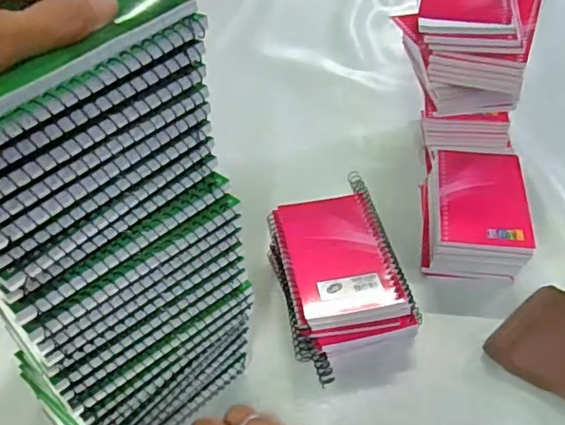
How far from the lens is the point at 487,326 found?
0.471 metres

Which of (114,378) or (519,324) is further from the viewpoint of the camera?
(519,324)

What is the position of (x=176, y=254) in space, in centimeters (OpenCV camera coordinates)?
(-5.8, 2.3, 31.2)

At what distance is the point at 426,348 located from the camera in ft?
1.519

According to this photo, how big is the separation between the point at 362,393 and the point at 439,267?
0.141 metres

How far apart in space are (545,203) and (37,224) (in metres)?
0.504

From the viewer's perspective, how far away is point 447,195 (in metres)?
0.520

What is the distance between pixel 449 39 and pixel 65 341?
388mm

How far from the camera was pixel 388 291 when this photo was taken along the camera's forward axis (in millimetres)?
440

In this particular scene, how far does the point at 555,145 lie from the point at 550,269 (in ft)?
0.681

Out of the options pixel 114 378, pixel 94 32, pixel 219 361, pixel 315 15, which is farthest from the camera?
pixel 315 15

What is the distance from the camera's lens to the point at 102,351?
1.030 ft

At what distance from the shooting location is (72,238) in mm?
273

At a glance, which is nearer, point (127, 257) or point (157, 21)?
point (157, 21)

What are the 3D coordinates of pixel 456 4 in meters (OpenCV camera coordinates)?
(0.157, -0.187, 0.515)

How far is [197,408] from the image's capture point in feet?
1.373

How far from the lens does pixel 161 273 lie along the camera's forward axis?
0.313 meters

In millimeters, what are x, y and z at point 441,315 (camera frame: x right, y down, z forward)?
(139, 90, 487)

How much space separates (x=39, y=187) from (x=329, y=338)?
0.841ft

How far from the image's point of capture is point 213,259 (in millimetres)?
340

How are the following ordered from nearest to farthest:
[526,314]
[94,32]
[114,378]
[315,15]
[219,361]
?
[94,32], [114,378], [219,361], [526,314], [315,15]

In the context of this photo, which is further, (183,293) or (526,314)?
(526,314)

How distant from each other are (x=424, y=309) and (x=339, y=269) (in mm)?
96
